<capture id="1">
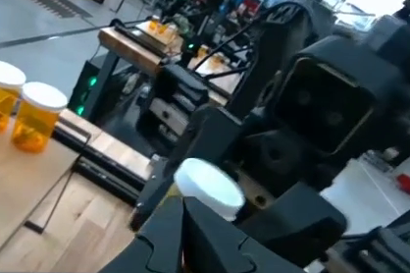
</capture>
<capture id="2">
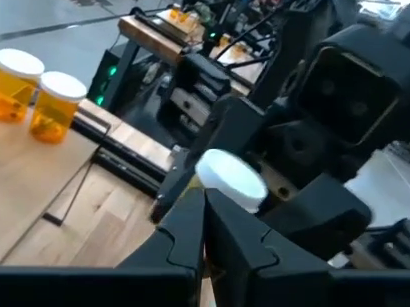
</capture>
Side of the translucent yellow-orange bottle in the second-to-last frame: left.
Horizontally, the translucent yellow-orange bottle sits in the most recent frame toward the left.
